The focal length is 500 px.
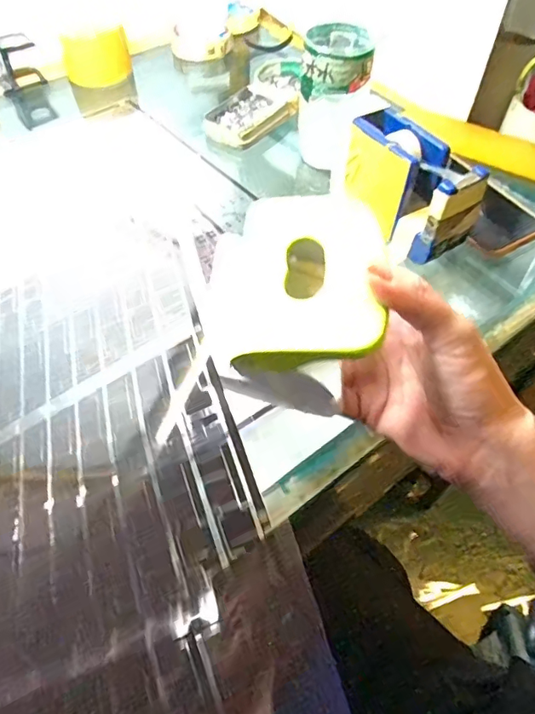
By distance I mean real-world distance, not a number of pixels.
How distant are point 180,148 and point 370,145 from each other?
229 millimetres

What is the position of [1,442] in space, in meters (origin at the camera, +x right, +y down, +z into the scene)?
(-0.151, 0.048, 0.284)

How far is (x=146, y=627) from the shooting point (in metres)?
0.298

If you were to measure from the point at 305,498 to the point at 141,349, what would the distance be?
141mm

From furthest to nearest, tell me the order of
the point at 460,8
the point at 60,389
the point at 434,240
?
the point at 460,8, the point at 434,240, the point at 60,389

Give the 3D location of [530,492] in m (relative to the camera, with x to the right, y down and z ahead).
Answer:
(0.132, 0.068, 0.252)

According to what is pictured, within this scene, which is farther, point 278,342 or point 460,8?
point 460,8

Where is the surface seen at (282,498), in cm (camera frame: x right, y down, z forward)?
(1.0, 9.0, 32.0)

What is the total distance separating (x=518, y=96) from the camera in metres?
0.544

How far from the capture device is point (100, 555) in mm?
307

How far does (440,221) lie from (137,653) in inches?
14.22

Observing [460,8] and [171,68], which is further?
[171,68]

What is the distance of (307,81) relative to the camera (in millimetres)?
461

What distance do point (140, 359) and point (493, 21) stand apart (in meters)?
0.492

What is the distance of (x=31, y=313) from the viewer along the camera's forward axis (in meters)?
0.331

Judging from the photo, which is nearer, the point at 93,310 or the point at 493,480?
the point at 493,480

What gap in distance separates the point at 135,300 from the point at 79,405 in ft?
0.221

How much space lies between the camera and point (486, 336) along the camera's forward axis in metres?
0.398

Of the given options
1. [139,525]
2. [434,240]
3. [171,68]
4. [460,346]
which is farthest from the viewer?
[171,68]

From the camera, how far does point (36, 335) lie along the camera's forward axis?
0.317 meters

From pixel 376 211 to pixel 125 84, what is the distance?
42.6 centimetres

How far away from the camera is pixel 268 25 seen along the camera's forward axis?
74.2cm
